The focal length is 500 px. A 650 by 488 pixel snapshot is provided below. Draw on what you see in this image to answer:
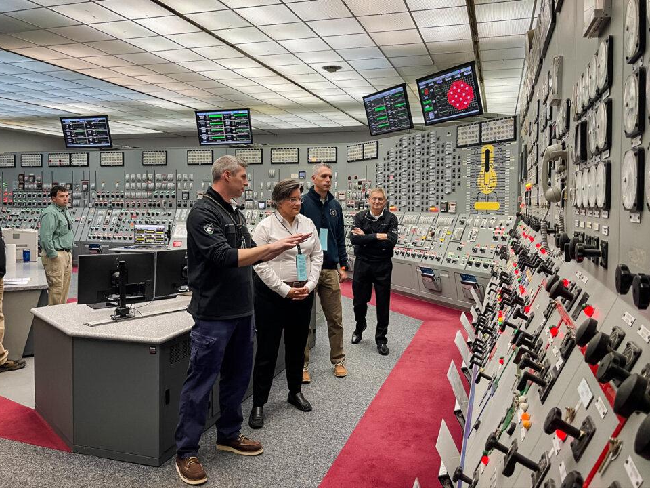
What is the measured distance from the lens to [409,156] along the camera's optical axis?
7.53m

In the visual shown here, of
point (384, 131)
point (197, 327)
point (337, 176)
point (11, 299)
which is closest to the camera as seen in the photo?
point (197, 327)

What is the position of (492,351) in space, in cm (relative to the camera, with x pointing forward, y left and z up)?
(271, -91, -58)

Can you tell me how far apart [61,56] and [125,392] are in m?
6.26

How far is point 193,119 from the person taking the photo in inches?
474

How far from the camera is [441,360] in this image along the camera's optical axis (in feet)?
14.4

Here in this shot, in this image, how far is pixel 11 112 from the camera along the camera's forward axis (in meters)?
11.2

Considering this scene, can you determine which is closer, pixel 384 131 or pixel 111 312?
pixel 111 312

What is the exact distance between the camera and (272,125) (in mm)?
12853

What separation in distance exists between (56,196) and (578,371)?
5.50 metres

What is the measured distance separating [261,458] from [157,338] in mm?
852

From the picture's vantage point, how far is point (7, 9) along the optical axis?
5.39 m

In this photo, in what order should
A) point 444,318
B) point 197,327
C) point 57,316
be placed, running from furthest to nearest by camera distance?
point 444,318 → point 57,316 → point 197,327

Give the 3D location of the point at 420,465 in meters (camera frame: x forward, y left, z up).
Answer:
(2.63, -0.50, -1.16)

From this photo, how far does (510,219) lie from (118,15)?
511cm

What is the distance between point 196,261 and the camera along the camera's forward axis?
8.19 feet

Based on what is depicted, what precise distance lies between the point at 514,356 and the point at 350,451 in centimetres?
125

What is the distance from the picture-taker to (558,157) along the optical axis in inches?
92.5

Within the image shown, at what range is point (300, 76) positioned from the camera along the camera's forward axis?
8165mm

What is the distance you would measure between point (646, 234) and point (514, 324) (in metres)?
1.23

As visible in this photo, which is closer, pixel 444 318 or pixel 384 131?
pixel 444 318

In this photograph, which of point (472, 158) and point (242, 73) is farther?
point (242, 73)

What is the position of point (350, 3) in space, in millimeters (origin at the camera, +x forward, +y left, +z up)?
(5226, -265, 2508)
